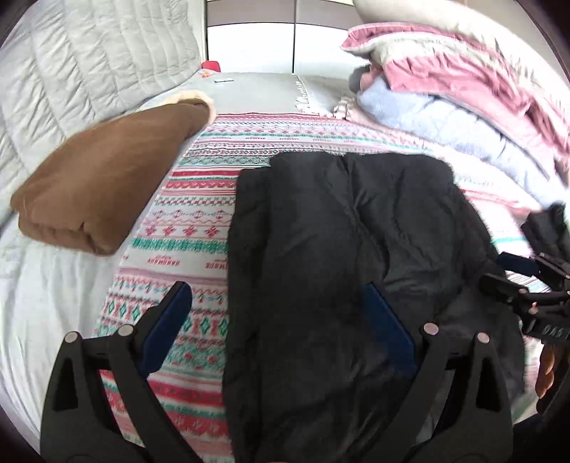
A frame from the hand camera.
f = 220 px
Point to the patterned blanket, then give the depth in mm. (199,199), 300 mm
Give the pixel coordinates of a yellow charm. This image doesn't seem to have a yellow charm in it.
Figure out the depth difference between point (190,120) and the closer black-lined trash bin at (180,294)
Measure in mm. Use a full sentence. The camera can't see the black-lined trash bin from here.
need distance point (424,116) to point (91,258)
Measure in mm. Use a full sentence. The distance of point (424,116) from point (91,258) is about 709 mm.
